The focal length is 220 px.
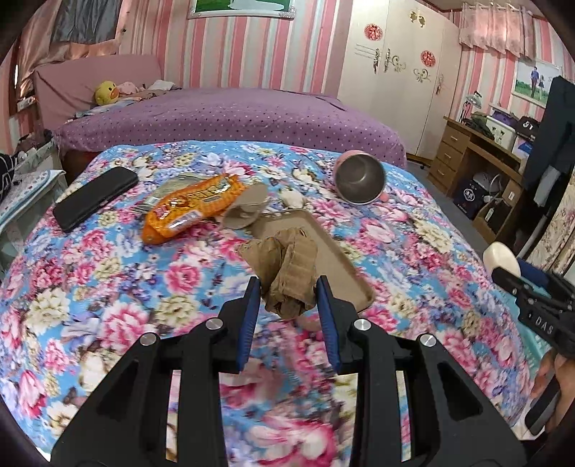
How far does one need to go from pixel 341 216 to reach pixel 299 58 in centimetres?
282.1

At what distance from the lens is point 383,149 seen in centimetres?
96.4

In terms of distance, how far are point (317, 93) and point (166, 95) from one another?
71.48 inches

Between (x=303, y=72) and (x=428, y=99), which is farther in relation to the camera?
(x=303, y=72)

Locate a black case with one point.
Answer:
(95,203)

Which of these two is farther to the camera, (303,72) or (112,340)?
(303,72)

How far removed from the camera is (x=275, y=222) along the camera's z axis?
0.858 feet

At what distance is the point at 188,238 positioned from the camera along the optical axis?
223 millimetres

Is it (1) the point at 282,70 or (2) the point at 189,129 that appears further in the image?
(1) the point at 282,70

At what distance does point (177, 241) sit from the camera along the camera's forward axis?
21.9 centimetres

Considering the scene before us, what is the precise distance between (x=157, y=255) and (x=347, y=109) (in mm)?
1561

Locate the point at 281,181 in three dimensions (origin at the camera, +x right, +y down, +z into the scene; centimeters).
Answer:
(-0.8, -7.2, 33.0)

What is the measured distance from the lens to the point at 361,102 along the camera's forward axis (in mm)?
2019

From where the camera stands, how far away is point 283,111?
3.046 ft

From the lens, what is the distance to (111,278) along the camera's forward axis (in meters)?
0.163

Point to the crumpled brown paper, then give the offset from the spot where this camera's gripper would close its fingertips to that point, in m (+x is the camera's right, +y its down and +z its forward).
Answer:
[288, 269], offset (0.001, -0.014, -0.020)

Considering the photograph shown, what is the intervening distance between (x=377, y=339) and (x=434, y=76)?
3060 mm

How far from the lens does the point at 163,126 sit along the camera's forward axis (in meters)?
0.822

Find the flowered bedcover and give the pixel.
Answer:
(90,287)

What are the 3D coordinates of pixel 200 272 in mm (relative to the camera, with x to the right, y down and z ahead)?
(-81, 40, 193)
